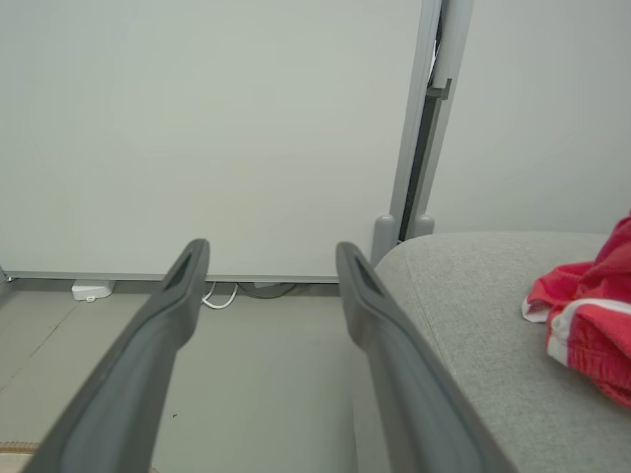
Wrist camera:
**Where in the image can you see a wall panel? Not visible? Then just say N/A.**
x=153, y=131

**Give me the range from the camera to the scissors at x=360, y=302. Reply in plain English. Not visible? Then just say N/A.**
N/A

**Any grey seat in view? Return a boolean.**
true

